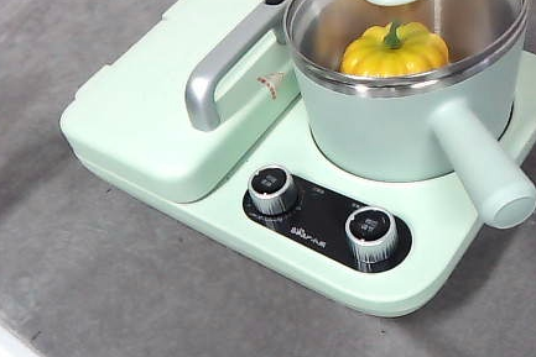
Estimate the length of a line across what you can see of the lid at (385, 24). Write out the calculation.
Real size ≈ 15.5 cm
Opposite edges: (285, 24), (525, 24)
Apparent size = 525 - 285 = 240 px
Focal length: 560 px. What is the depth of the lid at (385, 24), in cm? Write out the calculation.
Depth = focal length · real size / apparent size = 560 · 15.5 / 240 = 36.2 cm
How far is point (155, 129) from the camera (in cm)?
44.7
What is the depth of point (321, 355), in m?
0.400
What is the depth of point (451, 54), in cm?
41.7
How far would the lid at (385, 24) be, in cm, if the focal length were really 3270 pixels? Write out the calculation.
Depth = focal length · real size / apparent size = 3270 · 15.5 / 240 = 211.2 cm
